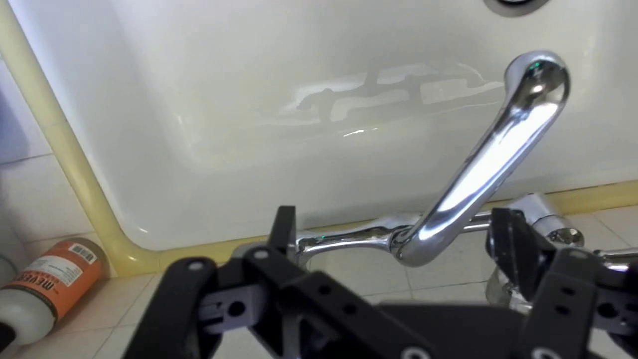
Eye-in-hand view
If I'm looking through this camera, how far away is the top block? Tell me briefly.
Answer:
I can't see the top block here.
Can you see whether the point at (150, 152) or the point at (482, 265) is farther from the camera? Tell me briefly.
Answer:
The point at (150, 152) sits farther back.
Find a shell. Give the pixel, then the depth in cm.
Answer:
There isn't a shell in this view.
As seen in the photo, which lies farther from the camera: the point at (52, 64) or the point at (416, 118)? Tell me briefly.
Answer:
The point at (416, 118) sits farther back.
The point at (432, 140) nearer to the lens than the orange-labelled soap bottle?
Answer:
No.
